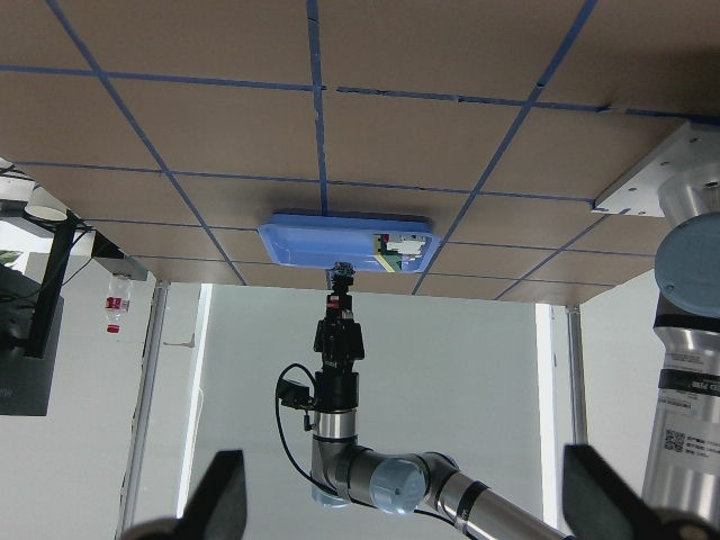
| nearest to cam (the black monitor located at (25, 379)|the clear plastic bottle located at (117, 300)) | the black monitor |
